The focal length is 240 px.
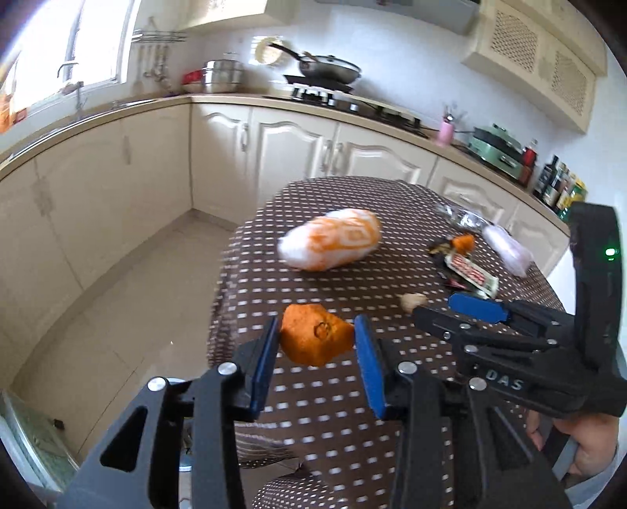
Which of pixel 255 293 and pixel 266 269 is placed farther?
pixel 266 269

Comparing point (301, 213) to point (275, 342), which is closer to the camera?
point (275, 342)

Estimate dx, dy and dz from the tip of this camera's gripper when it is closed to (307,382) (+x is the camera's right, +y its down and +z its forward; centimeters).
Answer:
(-0.5, 4.2, 1.1)

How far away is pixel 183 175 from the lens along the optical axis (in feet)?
3.881

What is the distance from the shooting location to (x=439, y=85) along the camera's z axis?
3.167 ft

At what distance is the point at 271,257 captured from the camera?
0.229 meters

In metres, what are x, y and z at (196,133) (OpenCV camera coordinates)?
(-0.642, -0.696, 1.055)

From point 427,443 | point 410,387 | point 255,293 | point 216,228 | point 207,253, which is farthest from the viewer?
point 216,228

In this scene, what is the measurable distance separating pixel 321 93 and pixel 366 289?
1.153 meters

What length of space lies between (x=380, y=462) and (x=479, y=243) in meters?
0.383

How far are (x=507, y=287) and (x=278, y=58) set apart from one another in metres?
1.697

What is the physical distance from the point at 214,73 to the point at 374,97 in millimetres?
1000

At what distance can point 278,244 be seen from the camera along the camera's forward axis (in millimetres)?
245

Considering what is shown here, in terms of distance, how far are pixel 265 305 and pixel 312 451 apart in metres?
0.113

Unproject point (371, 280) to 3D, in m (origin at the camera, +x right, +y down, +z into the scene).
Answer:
(0.054, 0.017, 0.232)

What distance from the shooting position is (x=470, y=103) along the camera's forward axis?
94.8cm

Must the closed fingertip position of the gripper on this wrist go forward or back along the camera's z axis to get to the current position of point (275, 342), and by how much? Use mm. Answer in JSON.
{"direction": "back", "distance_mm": 23}

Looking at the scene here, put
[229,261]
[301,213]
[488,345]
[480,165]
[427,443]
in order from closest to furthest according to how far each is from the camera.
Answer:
[427,443]
[488,345]
[229,261]
[301,213]
[480,165]

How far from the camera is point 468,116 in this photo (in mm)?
996

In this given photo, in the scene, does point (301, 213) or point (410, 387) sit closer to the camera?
point (410, 387)

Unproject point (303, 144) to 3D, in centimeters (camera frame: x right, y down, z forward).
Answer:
(-5.1, -49.7, 93.3)

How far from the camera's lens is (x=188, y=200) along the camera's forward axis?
131.2 centimetres

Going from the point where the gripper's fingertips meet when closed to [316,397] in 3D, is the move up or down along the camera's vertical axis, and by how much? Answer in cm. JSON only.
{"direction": "down", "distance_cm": 5.0}

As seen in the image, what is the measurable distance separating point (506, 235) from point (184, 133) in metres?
1.414

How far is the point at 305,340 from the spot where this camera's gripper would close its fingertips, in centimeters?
1.7

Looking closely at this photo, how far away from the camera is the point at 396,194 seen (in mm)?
424

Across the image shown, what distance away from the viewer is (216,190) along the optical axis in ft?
4.057
